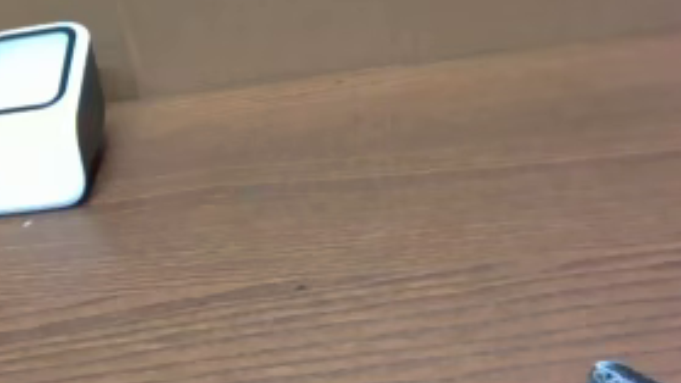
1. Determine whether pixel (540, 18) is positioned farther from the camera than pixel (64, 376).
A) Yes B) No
A
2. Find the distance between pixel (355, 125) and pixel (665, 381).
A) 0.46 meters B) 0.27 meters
B
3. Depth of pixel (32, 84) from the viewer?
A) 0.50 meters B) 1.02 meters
A
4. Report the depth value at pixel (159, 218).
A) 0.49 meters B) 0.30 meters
A
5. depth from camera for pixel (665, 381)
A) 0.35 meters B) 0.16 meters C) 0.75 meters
A
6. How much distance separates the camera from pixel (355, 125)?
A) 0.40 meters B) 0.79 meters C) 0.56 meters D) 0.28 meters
C
